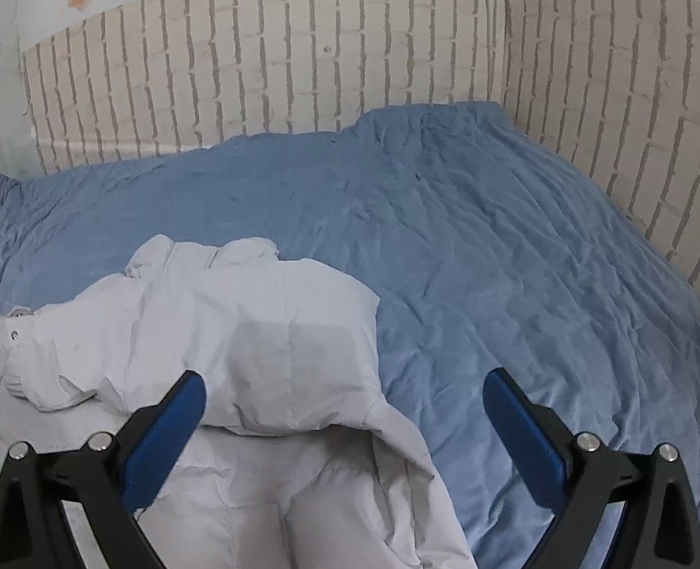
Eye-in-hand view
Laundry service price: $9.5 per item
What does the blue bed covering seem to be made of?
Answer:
Soft fabric
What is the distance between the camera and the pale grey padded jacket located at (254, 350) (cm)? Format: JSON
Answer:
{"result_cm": 26}
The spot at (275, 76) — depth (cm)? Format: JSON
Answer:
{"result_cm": 94}
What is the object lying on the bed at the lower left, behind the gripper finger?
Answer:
It is a pale grey padded jacket.
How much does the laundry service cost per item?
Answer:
$9.5
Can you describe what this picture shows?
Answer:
A pale grey jacket lies on a bed with a blue cover, next to walls with a brick pattern, with a gripper's two fingers in the foreground.
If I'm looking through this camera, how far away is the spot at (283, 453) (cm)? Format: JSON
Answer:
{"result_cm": 25}
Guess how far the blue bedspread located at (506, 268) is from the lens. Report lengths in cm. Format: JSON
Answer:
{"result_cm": 52}
